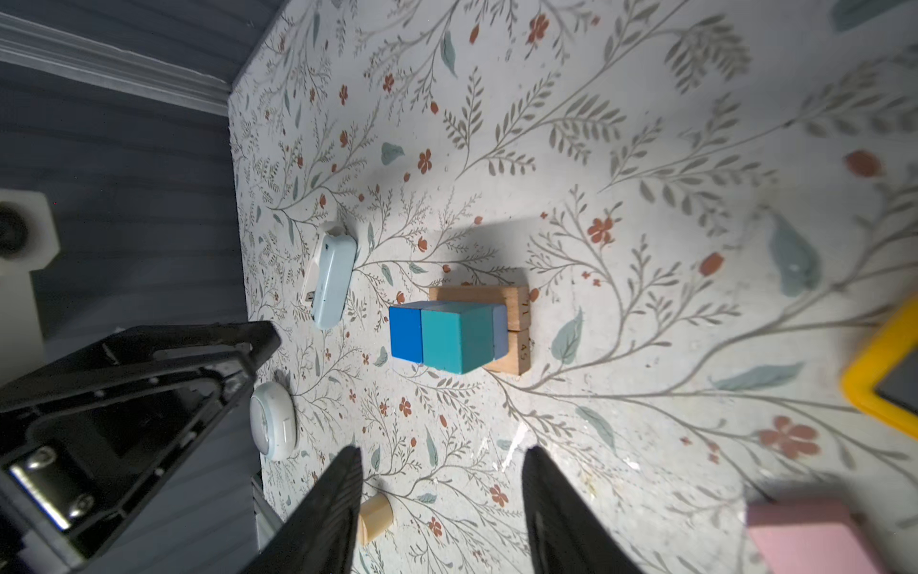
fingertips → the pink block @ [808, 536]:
13.6 cm
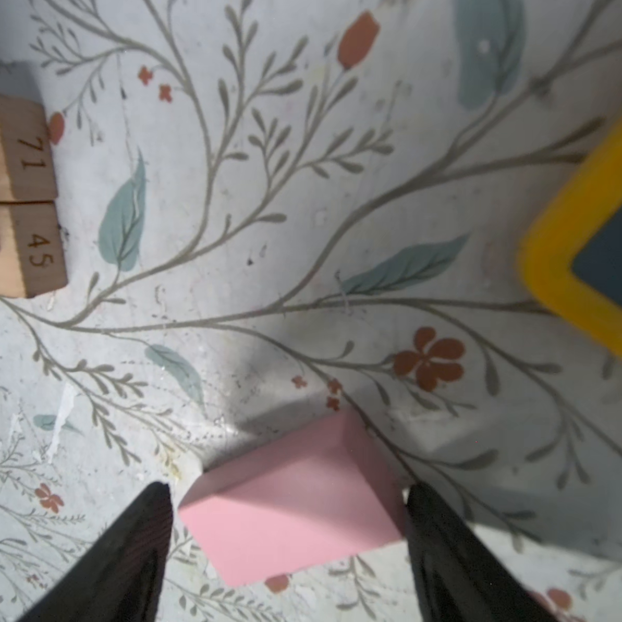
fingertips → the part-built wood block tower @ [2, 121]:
11.8 cm
